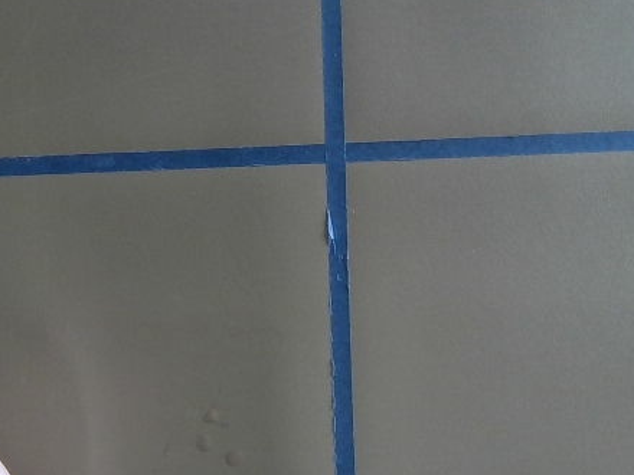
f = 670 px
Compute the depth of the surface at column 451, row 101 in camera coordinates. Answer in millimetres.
Roughly 339 millimetres
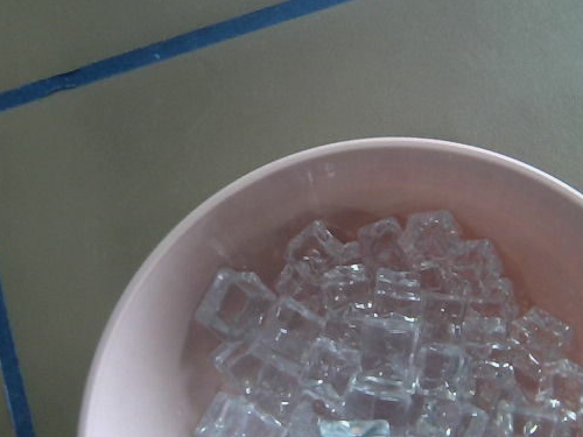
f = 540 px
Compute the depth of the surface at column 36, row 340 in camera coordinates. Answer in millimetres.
Roughly 284 millimetres
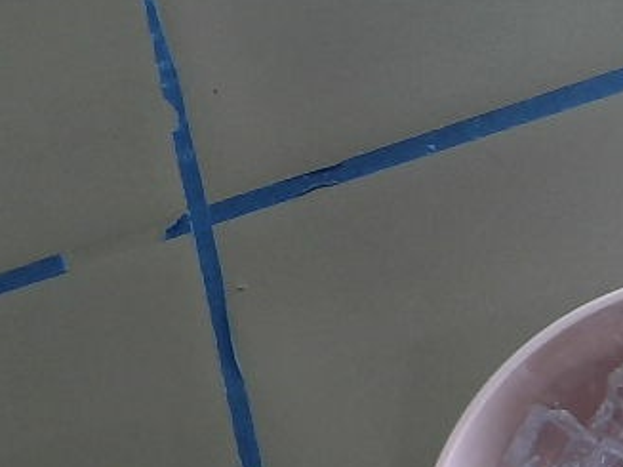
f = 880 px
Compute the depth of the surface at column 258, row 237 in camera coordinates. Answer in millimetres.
Roughly 410 millimetres
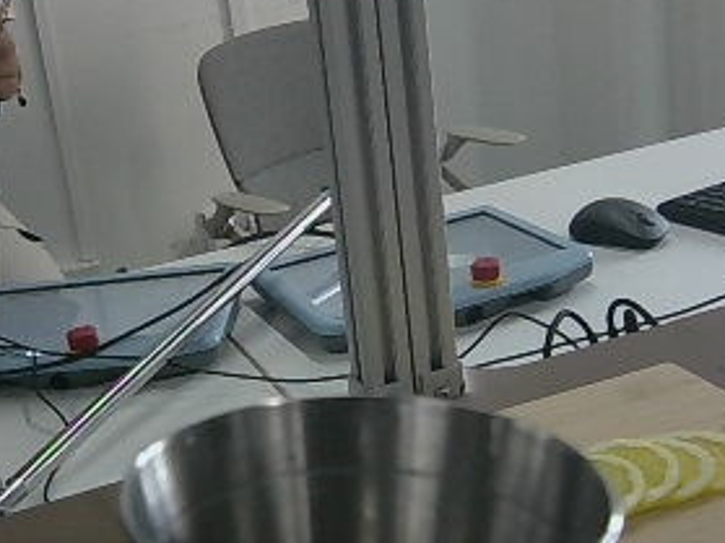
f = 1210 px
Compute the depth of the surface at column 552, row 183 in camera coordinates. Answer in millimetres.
Roughly 1554 millimetres
